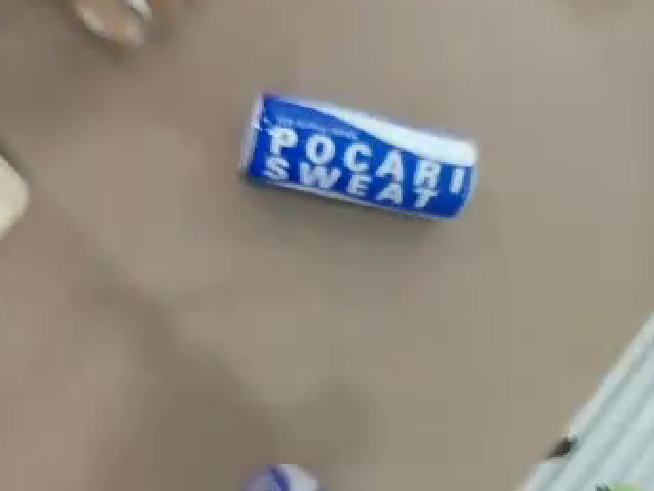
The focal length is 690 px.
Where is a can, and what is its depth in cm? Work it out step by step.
Position in the image: (318, 149)
Opposite edges: (249, 133), (476, 182)
Size in pixels = √((476 - 249)² + (182 - 133)²) = 232 px
Physical size ≈ 13.1 cm
Distance = focal length × physical size / size in pixels = 690 × 13.1 / 232 = 39.0 cm
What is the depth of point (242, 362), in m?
0.400
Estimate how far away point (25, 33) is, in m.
0.360
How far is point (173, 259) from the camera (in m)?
0.389
